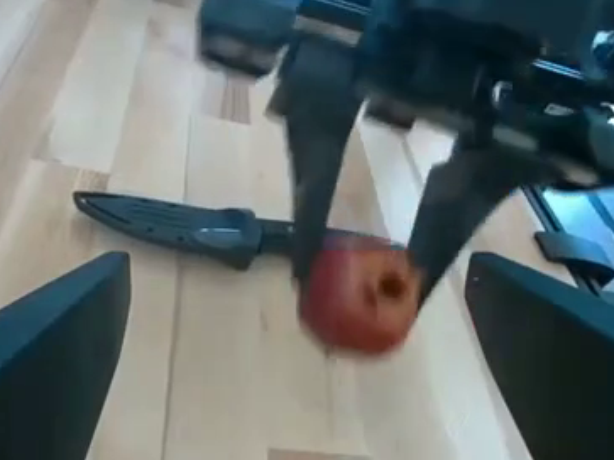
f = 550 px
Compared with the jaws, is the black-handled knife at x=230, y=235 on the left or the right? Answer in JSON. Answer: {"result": "left"}
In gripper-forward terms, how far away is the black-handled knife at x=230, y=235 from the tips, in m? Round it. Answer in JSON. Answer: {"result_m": 0.16}
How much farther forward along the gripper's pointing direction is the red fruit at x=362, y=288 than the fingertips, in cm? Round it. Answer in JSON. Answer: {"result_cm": 7}
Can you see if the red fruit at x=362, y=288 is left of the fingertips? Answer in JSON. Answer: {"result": false}
